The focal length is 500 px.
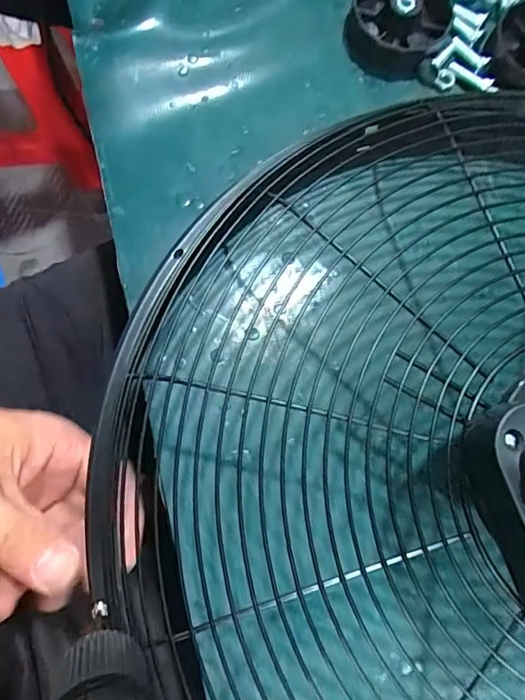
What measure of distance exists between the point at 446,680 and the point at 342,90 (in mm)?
341

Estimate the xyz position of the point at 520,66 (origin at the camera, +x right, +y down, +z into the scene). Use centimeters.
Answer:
(17.7, -19.5, 33.7)

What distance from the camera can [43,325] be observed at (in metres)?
0.381

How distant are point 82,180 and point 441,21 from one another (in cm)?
82.9

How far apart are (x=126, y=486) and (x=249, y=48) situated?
30.3 centimetres

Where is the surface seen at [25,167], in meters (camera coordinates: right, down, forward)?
(-0.468, -0.362, 0.965)

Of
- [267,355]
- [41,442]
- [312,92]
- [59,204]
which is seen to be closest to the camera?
[41,442]

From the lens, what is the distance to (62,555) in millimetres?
219

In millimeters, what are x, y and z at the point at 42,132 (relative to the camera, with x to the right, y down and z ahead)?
(-404, -400, 896)

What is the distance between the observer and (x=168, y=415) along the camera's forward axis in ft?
0.914

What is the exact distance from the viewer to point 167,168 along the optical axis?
313mm

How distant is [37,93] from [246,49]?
0.628 meters

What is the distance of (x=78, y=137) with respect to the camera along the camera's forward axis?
90.5cm

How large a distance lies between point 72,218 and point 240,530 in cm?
97.6

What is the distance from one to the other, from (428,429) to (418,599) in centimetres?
6.7

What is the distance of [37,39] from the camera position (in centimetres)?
68.9

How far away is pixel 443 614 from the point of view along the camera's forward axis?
0.663 ft

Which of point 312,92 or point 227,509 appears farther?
point 312,92

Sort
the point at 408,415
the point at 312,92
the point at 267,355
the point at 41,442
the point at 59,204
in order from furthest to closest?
the point at 59,204 > the point at 312,92 > the point at 267,355 > the point at 41,442 > the point at 408,415

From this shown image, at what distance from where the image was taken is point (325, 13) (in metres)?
0.358

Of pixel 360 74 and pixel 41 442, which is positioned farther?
pixel 360 74

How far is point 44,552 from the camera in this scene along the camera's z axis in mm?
217
